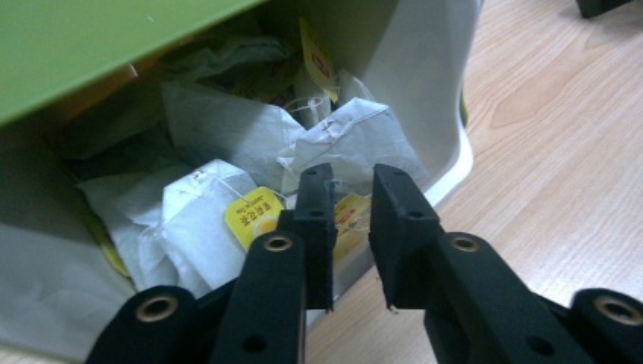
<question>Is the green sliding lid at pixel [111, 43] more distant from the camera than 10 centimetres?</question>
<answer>No.</answer>
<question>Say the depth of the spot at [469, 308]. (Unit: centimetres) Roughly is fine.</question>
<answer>It's roughly 6 centimetres from the lens.</answer>
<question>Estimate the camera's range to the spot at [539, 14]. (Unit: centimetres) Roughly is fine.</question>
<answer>About 29 centimetres.</answer>
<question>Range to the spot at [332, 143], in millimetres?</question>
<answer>The depth is 102 millimetres.</answer>
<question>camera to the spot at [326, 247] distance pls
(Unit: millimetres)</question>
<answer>It's roughly 75 millimetres from the lens.</answer>
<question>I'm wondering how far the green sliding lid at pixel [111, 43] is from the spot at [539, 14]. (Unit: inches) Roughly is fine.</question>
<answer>I'd say 14 inches.</answer>
